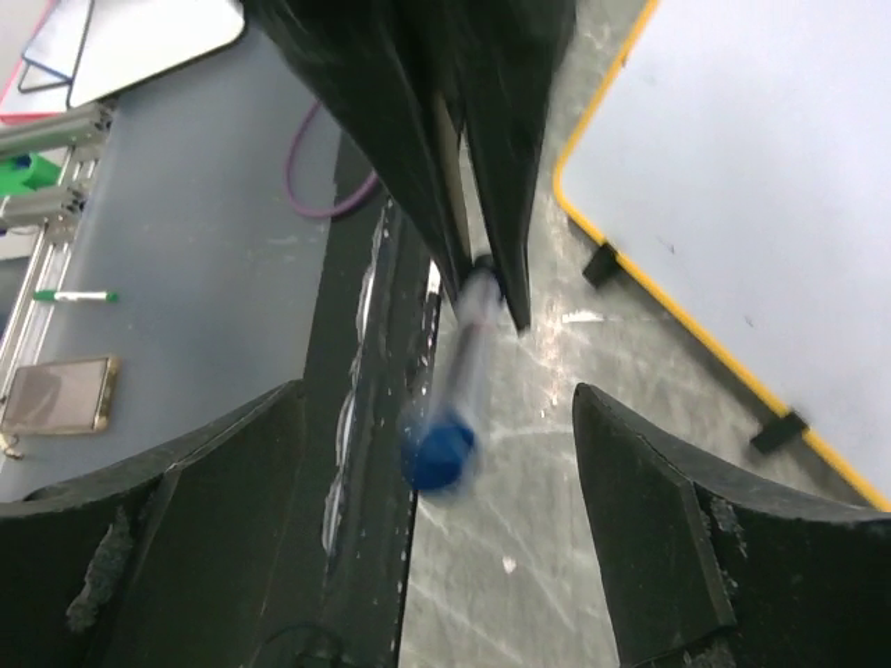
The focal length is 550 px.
Question: Test item: indicate whether the whiteboard at [728, 163] is located left or right of the gripper.
[1] right
[2] left
Answer: [1]

Question: gripper pushed 10 in where it points... still short of the whiteboard at [728, 163]?
[1] Yes
[2] No
Answer: [2]

